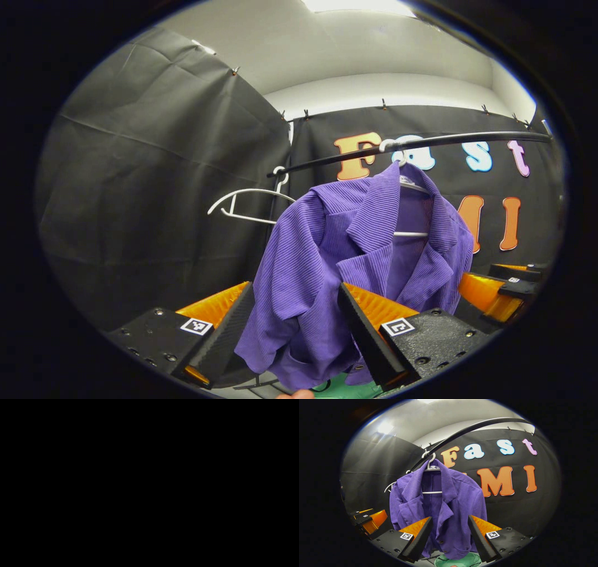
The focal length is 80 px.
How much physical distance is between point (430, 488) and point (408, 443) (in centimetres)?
109.3

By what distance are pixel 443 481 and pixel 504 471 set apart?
2.439 feet

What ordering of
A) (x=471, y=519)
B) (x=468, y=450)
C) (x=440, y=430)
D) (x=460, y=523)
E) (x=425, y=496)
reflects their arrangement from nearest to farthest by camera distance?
1. (x=471, y=519)
2. (x=460, y=523)
3. (x=425, y=496)
4. (x=468, y=450)
5. (x=440, y=430)

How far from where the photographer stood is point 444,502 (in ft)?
0.843

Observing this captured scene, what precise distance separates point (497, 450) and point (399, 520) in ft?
3.623

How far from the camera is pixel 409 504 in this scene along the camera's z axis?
25.4cm

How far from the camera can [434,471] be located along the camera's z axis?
32.4 centimetres

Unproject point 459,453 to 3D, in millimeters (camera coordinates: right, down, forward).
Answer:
(140, -502, 958)

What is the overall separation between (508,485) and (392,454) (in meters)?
1.484

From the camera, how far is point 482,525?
0.329 feet

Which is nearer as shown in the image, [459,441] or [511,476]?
[511,476]

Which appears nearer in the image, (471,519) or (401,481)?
(471,519)

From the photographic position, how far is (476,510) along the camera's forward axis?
235mm

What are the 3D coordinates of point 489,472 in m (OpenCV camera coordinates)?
(0.448, -0.160, 0.736)

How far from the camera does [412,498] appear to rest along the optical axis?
0.865 feet

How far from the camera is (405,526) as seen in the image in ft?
0.753

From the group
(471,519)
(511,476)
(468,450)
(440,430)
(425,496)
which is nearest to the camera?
(471,519)

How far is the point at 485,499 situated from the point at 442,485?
2.219 ft

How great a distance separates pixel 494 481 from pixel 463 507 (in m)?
0.637

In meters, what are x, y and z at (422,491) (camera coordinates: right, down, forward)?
(-0.126, 0.035, 0.337)

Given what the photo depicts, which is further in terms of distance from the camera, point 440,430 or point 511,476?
point 440,430

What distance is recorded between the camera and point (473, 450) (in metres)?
0.844

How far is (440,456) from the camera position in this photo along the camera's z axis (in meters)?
1.145
